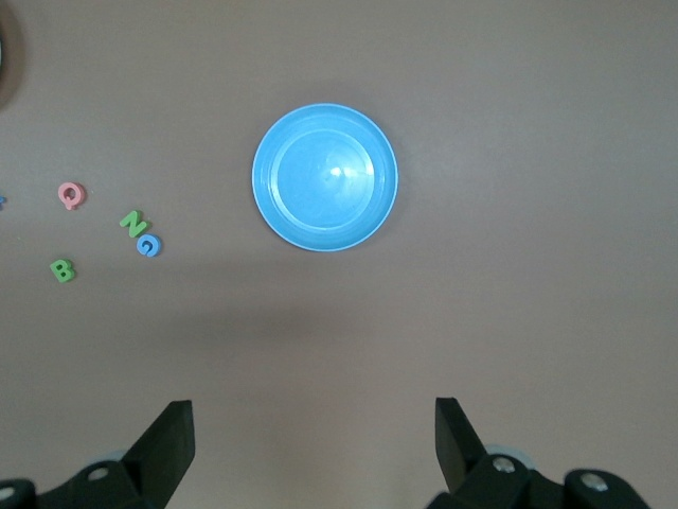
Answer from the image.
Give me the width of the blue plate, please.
approximately 19.8 cm

